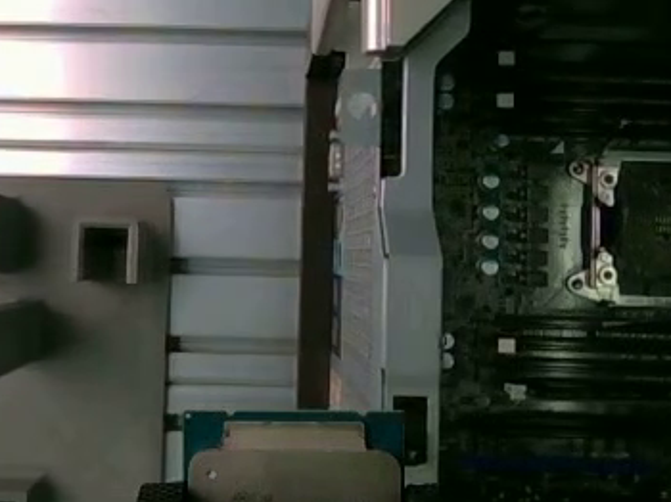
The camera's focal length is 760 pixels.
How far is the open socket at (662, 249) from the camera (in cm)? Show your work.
Real size ≈ 6.9 cm
Edges: (662, 159), (662, 303)
Apparent size = 303 − 159 = 144 px
Distance from the camera = focal length × real size / apparent size = 760 × 6.9 / 144 = 36.4 cm
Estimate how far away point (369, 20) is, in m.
0.23
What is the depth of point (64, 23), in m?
0.40
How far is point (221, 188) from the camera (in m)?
0.39
